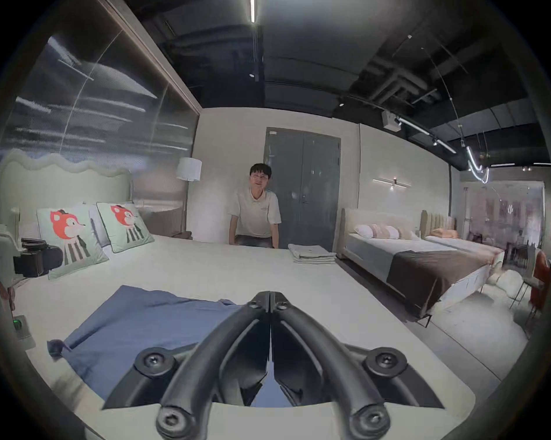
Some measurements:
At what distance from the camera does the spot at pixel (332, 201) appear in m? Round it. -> About 2.9 m.
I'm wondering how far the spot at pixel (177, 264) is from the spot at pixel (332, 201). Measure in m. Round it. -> About 2.7 m.
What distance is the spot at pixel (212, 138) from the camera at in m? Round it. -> About 2.7 m.
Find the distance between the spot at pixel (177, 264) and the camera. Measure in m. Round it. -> About 0.8 m.
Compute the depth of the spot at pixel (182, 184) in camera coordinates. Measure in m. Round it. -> About 2.5 m.
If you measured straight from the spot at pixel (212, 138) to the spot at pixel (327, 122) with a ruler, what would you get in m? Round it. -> About 2.2 m.
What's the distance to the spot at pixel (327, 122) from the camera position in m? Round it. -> About 2.8 m.
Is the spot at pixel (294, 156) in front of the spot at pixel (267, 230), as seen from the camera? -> No.
